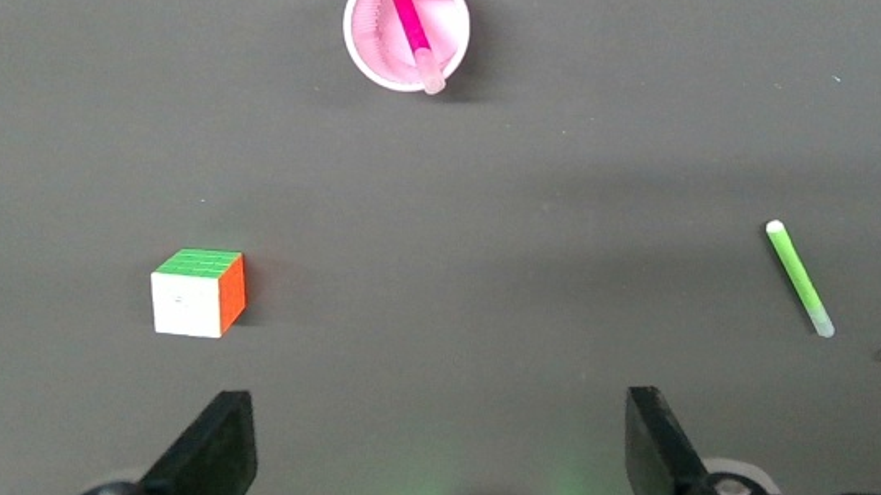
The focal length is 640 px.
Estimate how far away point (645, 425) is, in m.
0.131
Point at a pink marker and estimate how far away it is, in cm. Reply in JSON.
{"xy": [429, 68], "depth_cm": 46.0}
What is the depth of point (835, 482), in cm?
67.2
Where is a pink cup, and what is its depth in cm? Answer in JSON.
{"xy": [373, 31], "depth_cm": 51.0}
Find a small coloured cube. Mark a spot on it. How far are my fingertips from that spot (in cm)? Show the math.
Where the fingertips would meet: at (442, 430), depth ≈ 16.4 cm
Small coloured cube: at (199, 289), depth ≈ 56.7 cm
Ahead = object depth - fingertip depth = 56.7 - 16.4 = 40.3 cm
Right of the fingertips ≈ -24.3 cm
Down from the fingertips ≈ 2.6 cm
Distance = √(ahead² + right² + down²) = √(40.3² + (-24.3)² + 2.6²) = 47.1 cm
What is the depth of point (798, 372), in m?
0.635
